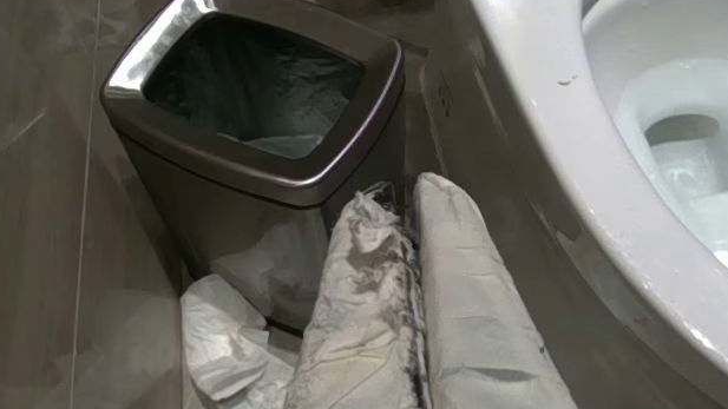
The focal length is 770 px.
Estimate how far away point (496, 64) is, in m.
0.483
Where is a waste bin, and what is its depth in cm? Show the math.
Position in the image: (254, 87)
Edge pixels: (176, 242), (339, 16)
Apparent span = sqrt((339 - 176)**2 + (242 - 16)**2) = 279 px
Real span ~ 27.9 cm
Depth = focal length * real span / apparent span = 770 * 27.9 / 279 = 77.0 cm
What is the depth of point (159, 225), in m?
0.853
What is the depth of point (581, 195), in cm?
41.4
